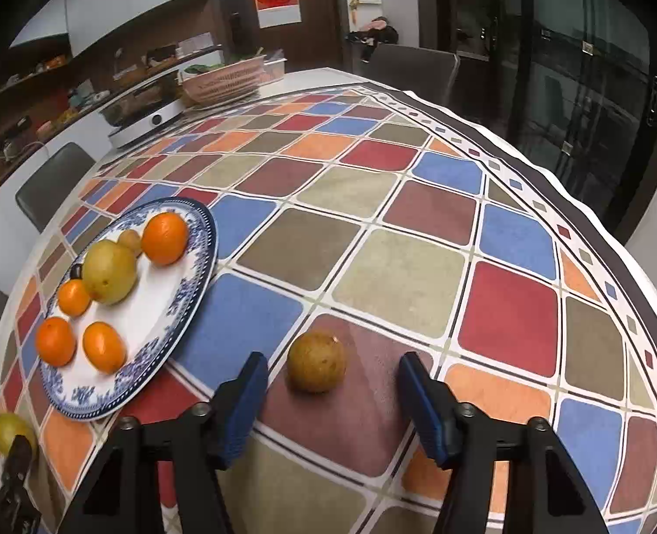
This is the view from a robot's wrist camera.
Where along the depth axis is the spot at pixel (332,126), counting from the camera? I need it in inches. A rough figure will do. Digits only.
13
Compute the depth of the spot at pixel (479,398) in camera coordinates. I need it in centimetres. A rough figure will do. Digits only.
10
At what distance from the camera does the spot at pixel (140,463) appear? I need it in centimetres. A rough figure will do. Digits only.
5
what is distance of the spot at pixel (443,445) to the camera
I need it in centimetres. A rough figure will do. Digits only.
6
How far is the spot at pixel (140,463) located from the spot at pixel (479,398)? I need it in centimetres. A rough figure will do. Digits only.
14
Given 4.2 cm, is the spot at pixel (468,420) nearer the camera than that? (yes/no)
No
